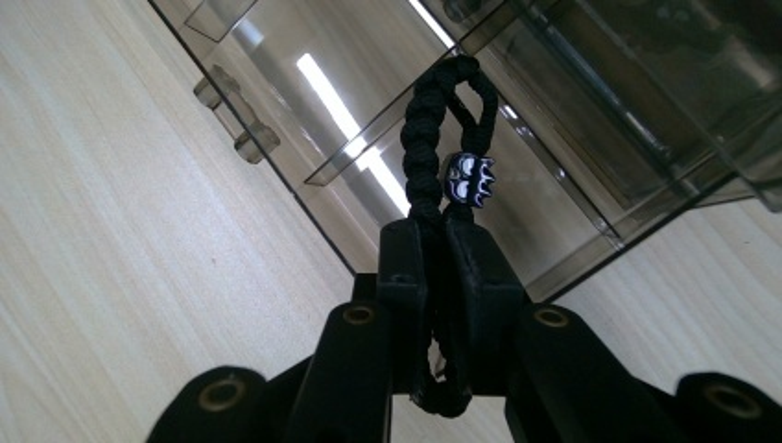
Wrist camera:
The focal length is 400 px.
The small black-and-white bead width?
Answer:
about 0.011 m
